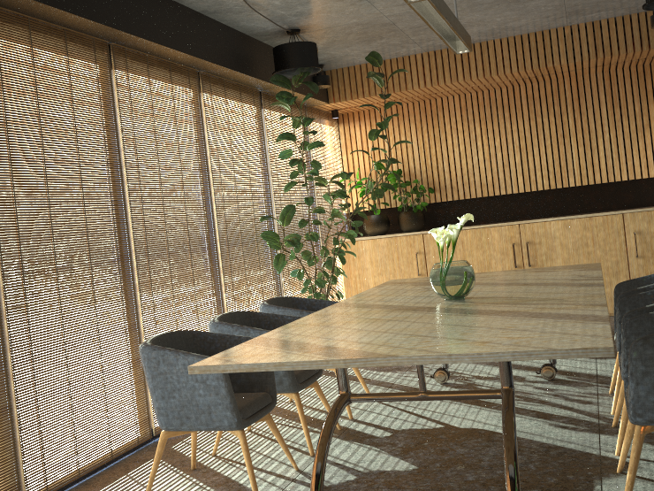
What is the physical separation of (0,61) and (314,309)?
10.5 ft

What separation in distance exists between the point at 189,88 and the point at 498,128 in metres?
5.10

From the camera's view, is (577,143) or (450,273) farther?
(577,143)

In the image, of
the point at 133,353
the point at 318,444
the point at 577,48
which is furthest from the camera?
the point at 577,48

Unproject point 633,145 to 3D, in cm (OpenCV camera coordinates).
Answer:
(390, -128, 1016)

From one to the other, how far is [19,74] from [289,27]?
3.47 meters

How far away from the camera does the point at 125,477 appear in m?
5.13

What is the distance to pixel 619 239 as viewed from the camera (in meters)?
9.71

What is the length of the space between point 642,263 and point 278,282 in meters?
4.43

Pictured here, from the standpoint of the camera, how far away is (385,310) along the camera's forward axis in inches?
193

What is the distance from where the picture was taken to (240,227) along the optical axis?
7833mm

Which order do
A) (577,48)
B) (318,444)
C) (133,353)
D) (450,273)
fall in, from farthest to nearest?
(577,48)
(133,353)
(450,273)
(318,444)

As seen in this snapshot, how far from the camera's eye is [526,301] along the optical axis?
465 cm

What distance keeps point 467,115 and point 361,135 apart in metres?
1.50

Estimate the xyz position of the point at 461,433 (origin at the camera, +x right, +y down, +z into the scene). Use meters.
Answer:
(0.91, 1.27, 5.38)

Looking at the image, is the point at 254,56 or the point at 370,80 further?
the point at 370,80

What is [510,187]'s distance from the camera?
10660 mm

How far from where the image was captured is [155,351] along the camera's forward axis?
4.50 meters

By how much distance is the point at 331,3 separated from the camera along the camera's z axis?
708cm

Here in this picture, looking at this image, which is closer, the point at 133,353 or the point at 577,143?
the point at 133,353

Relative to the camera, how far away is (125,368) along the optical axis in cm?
570

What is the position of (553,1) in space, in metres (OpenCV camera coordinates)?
(2.29, -2.47, 8.01)

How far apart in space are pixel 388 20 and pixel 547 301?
4355 millimetres
